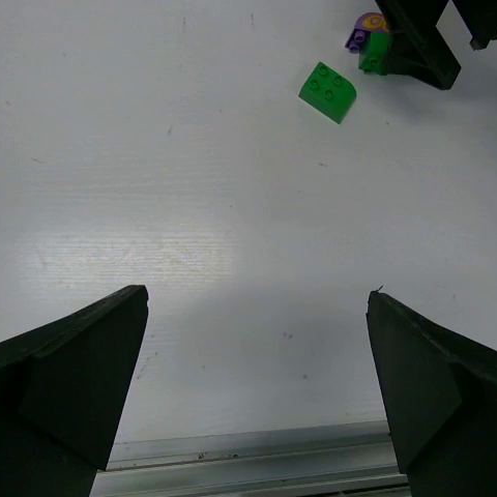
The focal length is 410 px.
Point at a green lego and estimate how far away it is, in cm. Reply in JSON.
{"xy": [327, 90], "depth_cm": 36.5}
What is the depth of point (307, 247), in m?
0.373
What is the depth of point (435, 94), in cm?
40.0
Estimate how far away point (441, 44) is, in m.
0.293
